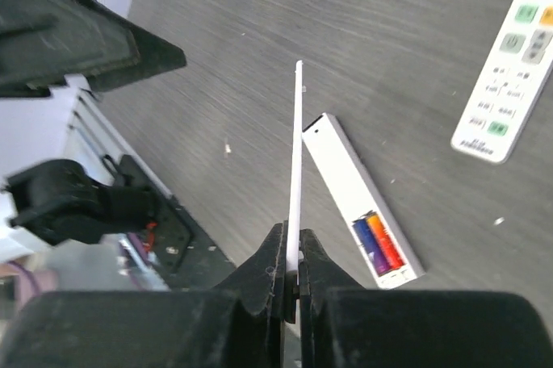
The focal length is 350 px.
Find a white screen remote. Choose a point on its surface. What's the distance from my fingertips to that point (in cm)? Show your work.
Where the fingertips would meet: pixel (293, 234), depth ≈ 14.9 cm
White screen remote: pixel (539, 19), depth ≈ 20.6 cm
Forward = object depth - fingertip depth = 20.6 - 14.9 = 5.7 cm
Right of the fingertips ≈ 14.6 cm
Down from the fingertips ≈ -12.2 cm
Straight-line distance = sqrt(forward^2 + right^2 + down^2) = sqrt(5.7^2 + 14.6^2 + (-12.2)^2) = 19.9 cm
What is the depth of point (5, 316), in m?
0.692
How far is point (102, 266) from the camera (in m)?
0.559
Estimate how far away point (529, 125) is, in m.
0.225
